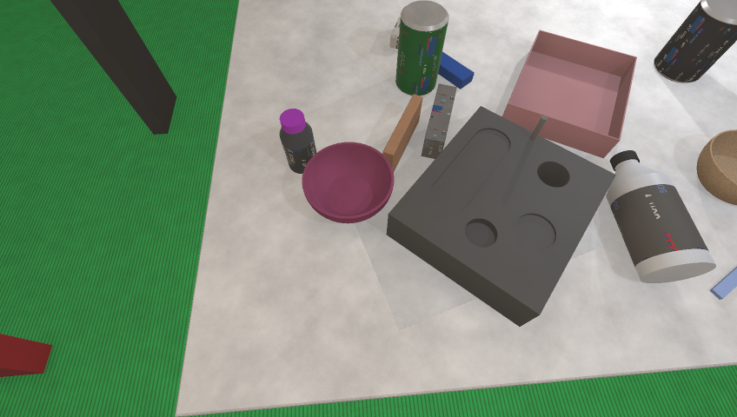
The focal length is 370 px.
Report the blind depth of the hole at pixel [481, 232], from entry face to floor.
1.1 cm
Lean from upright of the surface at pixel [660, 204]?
73°
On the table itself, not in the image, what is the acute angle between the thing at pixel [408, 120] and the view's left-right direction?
66°
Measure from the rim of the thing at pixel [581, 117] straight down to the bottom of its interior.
3.8 cm
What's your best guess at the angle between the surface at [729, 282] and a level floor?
1°
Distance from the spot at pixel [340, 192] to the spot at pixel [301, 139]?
8.6 cm
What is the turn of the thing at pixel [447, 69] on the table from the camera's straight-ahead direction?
41°
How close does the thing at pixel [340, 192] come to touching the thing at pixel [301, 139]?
1.2 cm
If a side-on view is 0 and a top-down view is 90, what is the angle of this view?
61°
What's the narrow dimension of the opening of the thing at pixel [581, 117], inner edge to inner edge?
15.0 cm
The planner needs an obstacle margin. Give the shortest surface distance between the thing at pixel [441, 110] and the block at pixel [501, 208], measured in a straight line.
0.9 cm
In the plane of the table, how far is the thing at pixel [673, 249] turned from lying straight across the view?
88°
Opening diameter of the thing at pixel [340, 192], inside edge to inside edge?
10.8 cm
